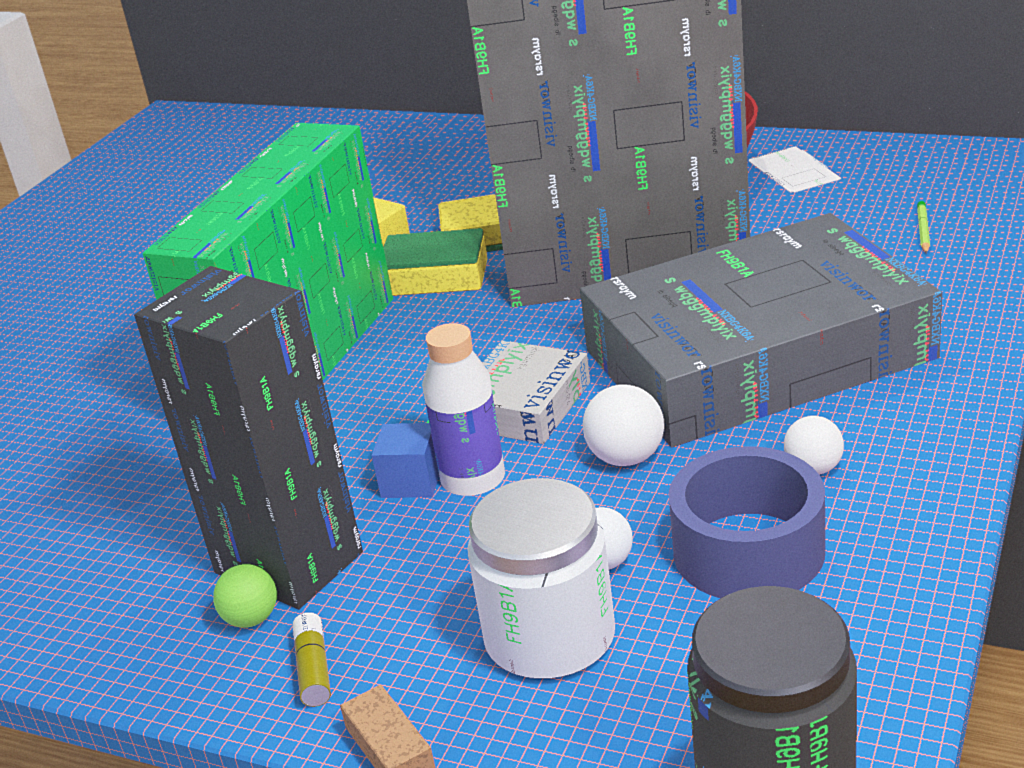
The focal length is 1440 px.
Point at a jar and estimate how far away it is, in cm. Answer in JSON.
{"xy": [541, 578], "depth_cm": 80.5}
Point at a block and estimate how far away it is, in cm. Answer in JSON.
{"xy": [405, 461], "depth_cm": 99.8}
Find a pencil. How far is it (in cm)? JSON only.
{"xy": [923, 226], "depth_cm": 123.5}
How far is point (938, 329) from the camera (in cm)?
106.2
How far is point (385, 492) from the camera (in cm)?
101.6
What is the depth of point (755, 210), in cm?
131.4
